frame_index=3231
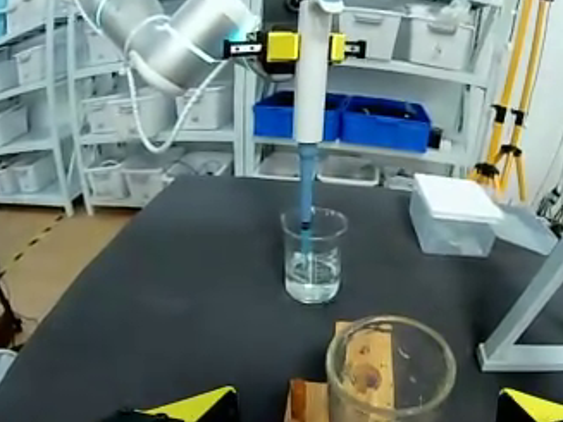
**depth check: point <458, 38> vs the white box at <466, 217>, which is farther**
point <458, 38>

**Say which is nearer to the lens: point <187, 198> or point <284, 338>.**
point <284, 338>

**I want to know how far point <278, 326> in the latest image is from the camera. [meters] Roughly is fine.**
0.34 m

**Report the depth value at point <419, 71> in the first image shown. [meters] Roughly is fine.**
1.49 m

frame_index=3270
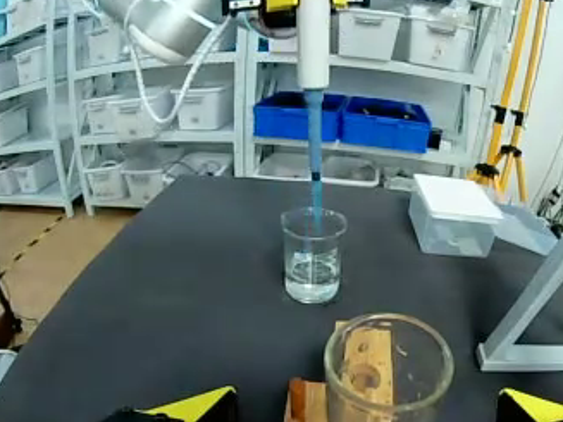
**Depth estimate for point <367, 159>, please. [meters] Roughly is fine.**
2.13 m

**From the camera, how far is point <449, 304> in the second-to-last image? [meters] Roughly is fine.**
0.36 m

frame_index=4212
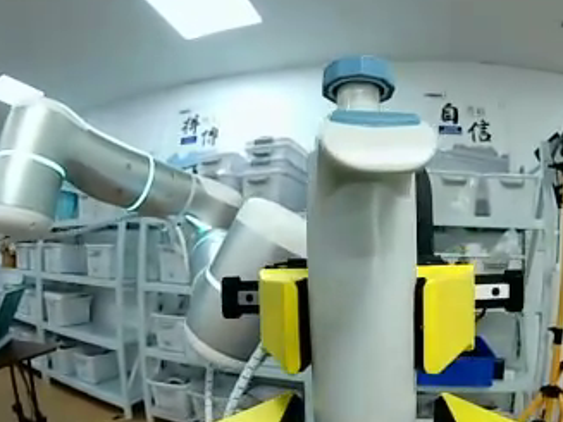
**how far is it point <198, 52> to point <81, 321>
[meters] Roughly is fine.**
2.34 m

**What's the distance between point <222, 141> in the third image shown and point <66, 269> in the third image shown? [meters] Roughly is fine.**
1.62 m

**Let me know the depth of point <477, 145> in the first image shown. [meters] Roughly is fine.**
1.59 m

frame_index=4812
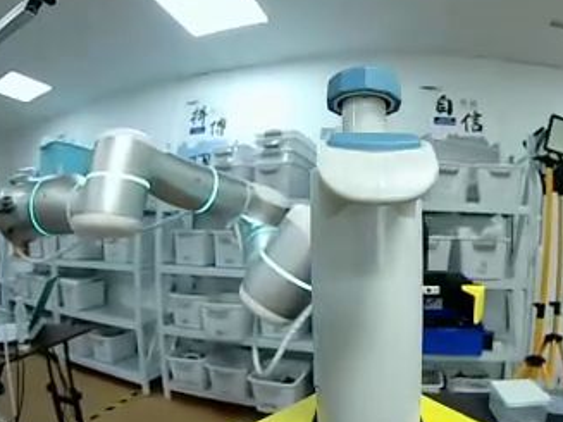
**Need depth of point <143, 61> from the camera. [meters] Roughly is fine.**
2.86 m

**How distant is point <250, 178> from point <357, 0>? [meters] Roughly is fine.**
1.32 m

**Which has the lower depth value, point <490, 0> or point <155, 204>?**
point <490, 0>

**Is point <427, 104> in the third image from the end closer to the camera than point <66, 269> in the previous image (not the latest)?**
yes

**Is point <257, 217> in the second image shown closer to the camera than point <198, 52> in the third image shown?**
yes

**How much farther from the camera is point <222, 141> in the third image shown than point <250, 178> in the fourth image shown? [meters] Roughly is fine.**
0.48 m

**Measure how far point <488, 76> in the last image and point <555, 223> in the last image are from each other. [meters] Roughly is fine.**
1.22 m

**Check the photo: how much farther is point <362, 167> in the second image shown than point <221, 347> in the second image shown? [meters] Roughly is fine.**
1.78 m

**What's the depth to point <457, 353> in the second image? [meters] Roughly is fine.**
0.29 m

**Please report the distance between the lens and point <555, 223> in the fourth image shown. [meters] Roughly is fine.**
1.94 m

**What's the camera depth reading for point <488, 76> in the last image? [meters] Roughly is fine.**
2.31 m

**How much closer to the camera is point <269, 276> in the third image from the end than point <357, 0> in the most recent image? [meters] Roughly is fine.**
1.60 m

